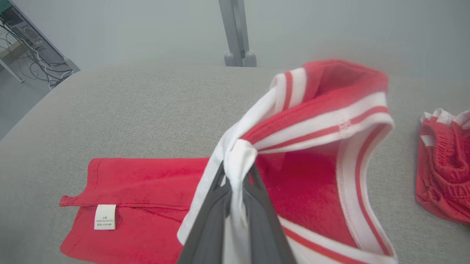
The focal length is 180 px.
Q1. Hey, how wide's the care label?
a) 2.7 cm
b) 1.0 cm
c) 1.6 cm
d) 4.6 cm
A1. a)

Q2. From the camera, how far is the care label?
a) 22.6 cm
b) 85.3 cm
c) 43.9 cm
A2. a)

